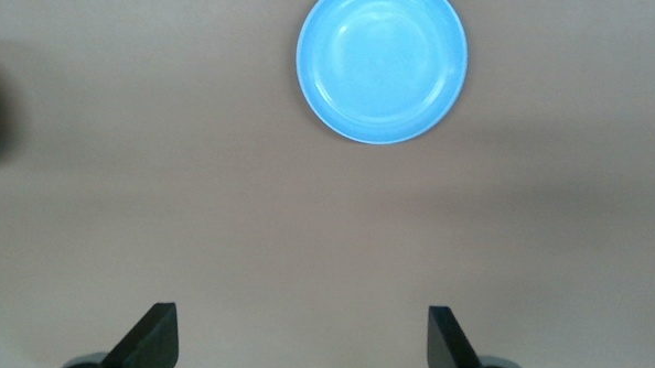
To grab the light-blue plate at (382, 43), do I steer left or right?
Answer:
right
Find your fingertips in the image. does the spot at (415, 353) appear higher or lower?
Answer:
lower
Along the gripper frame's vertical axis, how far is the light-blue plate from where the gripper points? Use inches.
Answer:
up by 6.2 inches
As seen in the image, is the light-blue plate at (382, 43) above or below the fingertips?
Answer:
above
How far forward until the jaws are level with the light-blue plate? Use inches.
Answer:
around 14.4 inches
